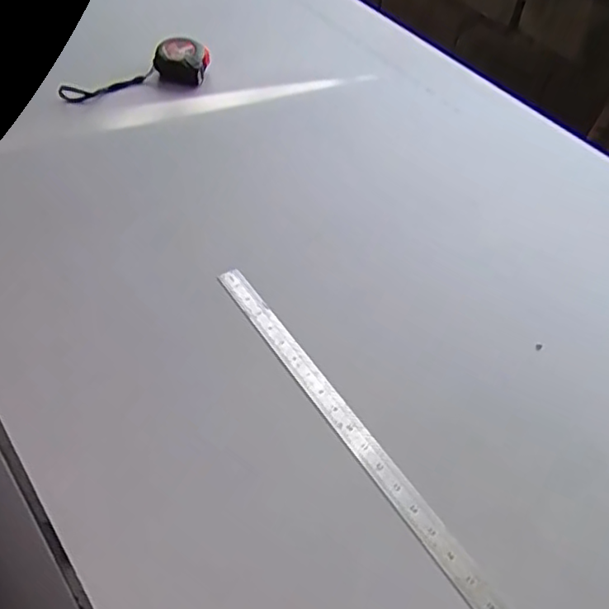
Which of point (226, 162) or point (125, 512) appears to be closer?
point (125, 512)

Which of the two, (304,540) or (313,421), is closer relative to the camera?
(304,540)

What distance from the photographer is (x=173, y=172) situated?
0.99 m

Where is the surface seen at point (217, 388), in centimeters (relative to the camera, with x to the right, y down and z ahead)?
(-9.7, 9.3, 67.8)

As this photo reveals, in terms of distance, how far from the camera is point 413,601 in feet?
1.76

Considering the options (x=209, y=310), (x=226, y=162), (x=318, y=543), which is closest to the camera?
(x=318, y=543)

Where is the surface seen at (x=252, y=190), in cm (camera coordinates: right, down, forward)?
(-8.4, -18.6, 99.1)

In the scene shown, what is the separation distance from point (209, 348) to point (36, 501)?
0.24m

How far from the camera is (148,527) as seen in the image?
569 millimetres

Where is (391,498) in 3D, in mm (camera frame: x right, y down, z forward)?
(83, 185, 581)

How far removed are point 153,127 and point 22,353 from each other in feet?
1.60

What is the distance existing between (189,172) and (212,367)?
16.50 inches

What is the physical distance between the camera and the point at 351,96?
42.38 inches

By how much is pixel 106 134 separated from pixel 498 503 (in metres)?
0.81

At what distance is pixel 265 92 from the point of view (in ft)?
3.48

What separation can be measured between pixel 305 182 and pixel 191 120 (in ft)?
0.74

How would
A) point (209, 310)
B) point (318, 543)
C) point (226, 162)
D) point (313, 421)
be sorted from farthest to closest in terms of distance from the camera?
point (226, 162)
point (209, 310)
point (313, 421)
point (318, 543)

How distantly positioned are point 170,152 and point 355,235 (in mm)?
333

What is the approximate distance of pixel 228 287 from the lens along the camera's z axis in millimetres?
751

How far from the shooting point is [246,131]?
1021mm

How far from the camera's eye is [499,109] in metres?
1.09

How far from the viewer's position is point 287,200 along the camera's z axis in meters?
1.00

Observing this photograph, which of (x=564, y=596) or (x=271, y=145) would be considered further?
(x=271, y=145)
